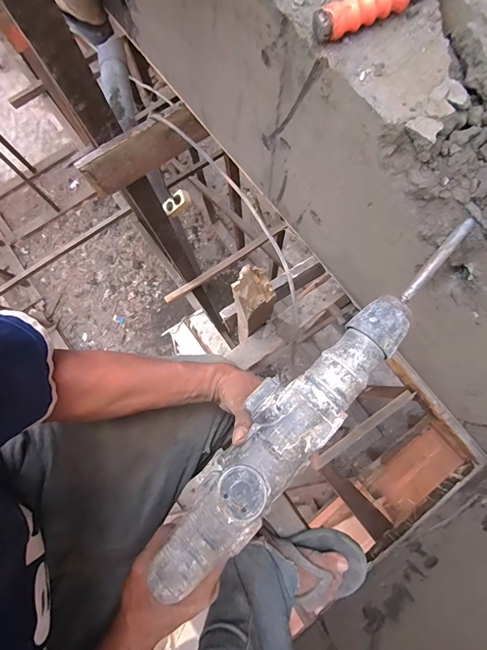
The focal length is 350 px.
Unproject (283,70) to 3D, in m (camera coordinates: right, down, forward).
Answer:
(0.052, -0.330, 0.427)

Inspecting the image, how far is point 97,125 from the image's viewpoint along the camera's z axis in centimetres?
73.7

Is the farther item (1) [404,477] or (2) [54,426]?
(1) [404,477]

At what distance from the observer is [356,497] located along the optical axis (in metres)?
1.293

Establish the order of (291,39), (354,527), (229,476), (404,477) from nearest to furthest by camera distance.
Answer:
(229,476) < (291,39) < (354,527) < (404,477)

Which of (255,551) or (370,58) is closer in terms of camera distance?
(370,58)

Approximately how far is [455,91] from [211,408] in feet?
1.651

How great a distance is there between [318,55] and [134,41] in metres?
0.699

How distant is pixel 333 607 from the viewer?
24.81 inches

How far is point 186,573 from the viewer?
332mm

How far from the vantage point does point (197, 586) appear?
34.1cm

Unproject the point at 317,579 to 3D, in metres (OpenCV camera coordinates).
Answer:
(0.123, 0.413, 0.609)

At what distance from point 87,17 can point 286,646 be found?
133.2 cm

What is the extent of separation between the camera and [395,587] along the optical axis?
570 millimetres

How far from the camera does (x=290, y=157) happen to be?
21.80 inches

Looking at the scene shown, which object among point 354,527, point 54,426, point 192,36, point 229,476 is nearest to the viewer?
point 229,476

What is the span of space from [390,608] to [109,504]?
1.437ft

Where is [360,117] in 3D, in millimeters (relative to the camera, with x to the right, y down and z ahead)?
(130, -231, 369)

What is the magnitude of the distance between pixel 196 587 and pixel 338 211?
497mm

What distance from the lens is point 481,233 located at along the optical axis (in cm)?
38.6

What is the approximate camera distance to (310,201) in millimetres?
596

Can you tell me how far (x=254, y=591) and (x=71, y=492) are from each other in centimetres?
34.1

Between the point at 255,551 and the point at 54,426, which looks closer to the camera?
the point at 54,426
